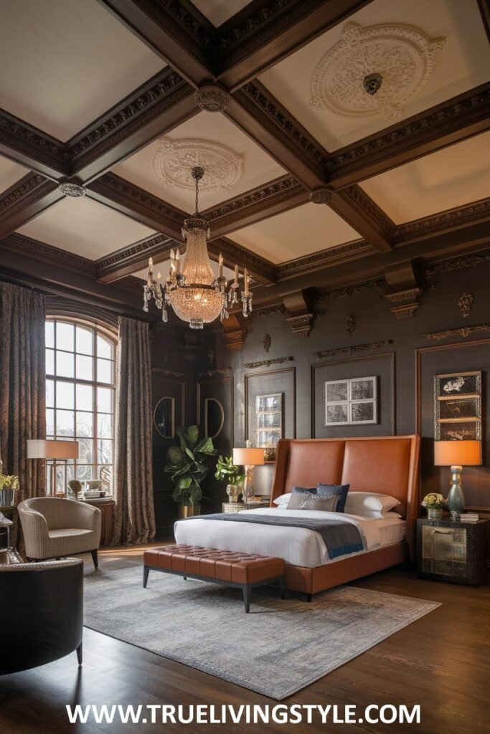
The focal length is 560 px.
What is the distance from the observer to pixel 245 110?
3848mm

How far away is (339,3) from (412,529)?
502 centimetres

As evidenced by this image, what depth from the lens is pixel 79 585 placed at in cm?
333

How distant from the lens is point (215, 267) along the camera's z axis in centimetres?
746

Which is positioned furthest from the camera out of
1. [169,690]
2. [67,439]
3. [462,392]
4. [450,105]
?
[67,439]

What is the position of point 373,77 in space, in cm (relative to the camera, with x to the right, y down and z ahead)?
(86, -193, 373)

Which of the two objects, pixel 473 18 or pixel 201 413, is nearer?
pixel 473 18

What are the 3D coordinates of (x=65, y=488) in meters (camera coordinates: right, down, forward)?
(-2.35, 1.60, 7.35)

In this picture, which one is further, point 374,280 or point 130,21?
point 374,280

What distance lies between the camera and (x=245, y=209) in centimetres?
554

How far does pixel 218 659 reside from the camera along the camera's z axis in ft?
11.2

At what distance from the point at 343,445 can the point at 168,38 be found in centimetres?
500

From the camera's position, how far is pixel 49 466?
7.18m

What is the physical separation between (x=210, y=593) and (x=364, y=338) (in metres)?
3.66

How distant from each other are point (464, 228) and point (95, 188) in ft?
12.4

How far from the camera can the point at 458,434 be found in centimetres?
613

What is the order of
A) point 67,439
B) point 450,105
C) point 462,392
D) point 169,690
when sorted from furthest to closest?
point 67,439, point 462,392, point 450,105, point 169,690

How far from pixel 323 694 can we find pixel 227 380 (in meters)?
5.94

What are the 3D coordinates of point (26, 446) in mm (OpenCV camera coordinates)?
(-2526, 927, 6484)

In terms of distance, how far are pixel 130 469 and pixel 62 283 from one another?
2.66m

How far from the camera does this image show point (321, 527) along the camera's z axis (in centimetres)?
495

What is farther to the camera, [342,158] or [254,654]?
[342,158]

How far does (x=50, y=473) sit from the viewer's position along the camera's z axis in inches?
283
